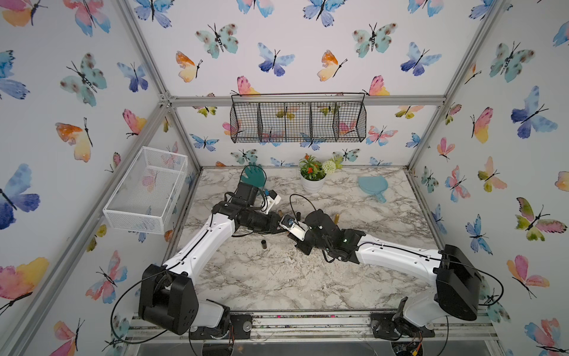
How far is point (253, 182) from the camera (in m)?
1.17
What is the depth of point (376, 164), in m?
1.27
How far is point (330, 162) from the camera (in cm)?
101.2
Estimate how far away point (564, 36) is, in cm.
55.0
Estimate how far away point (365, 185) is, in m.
1.15
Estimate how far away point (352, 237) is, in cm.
59.5
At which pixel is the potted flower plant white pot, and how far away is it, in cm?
(313, 172), 100.5 cm
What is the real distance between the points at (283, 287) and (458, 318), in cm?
54.4
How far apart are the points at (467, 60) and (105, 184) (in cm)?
128.3
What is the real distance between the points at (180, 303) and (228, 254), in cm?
52.3
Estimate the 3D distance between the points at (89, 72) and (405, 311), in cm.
112.7
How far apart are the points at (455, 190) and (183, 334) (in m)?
1.05
